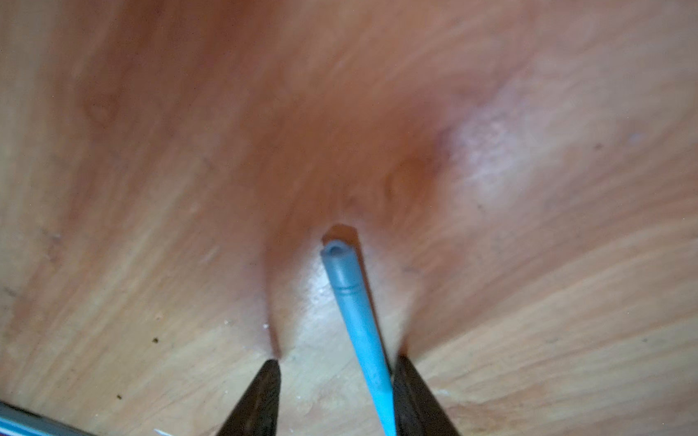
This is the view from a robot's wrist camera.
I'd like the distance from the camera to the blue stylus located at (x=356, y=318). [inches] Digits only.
3.0

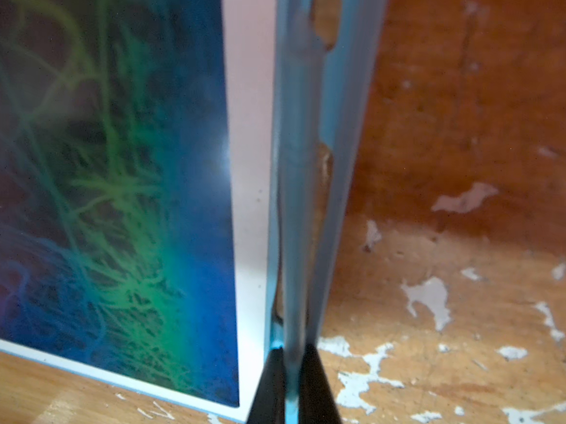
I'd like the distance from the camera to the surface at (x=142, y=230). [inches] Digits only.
3.5

